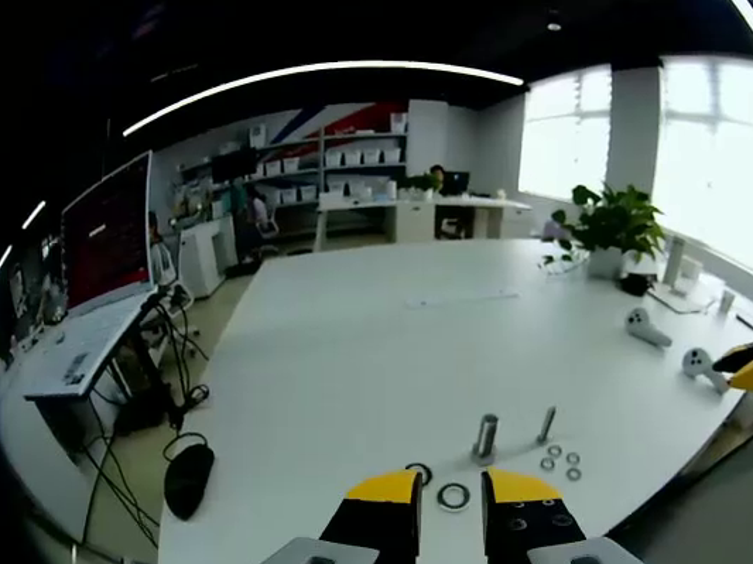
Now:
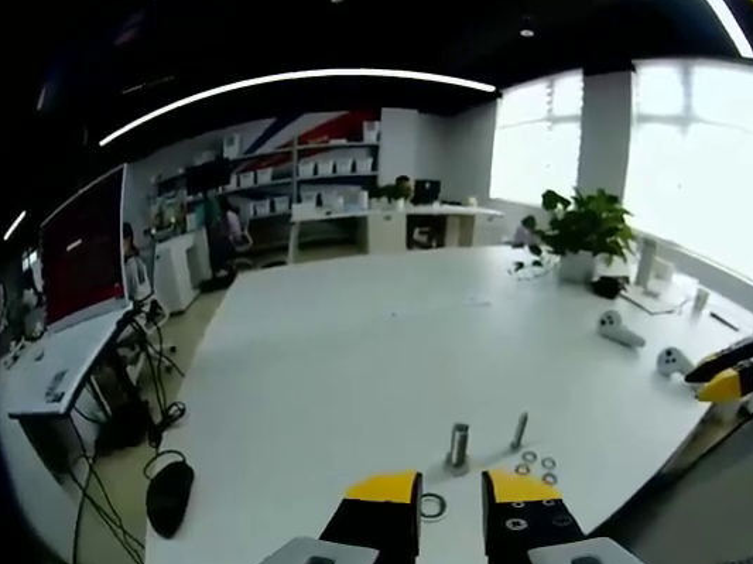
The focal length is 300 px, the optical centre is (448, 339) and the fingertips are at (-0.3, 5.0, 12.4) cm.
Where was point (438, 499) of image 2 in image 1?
[462, 489]
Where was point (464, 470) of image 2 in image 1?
[489, 460]
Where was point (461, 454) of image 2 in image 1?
[488, 445]
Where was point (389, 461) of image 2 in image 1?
[412, 453]
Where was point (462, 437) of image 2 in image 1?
[491, 428]
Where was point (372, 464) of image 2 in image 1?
[396, 453]
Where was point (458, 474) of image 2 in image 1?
[483, 464]
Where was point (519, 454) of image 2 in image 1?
[544, 448]
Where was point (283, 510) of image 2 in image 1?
[302, 497]
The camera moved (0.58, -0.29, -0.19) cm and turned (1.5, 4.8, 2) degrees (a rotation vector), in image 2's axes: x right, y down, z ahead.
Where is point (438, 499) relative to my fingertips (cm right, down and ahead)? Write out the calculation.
Same point in image 1: (462, 489)
Lens distortion: too large to triangulate
Depth ≈ 29.7 cm
Right of the camera ≈ -1.1 cm
Down from the camera ≈ 17.6 cm
Offset = (right, down, depth) - fingertips = (-1.1, 17.6, 29.7) - (-0.3, 5.0, 12.4) = (-0.8, 12.6, 17.3) cm
Between the fingers? no
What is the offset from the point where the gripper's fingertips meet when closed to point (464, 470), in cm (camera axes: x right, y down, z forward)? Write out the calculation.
Same point in image 1: (489, 460)
Lens distortion: small
Without the rotation = (489, 460) rotated by (-1.5, -4.8, -2) degrees = (468, 467)
Disparity in x = 468 - 464 = 4 px, too small to triangulate
Depth ≈ 33.2 cm
Right of the camera ≈ 1.8 cm
Down from the camera ≈ 15.5 cm
Offset = (right, down, depth) - fingertips = (1.8, 15.5, 33.2) - (-0.3, 5.0, 12.4) = (2.1, 10.5, 20.8) cm
Between the fingers? no
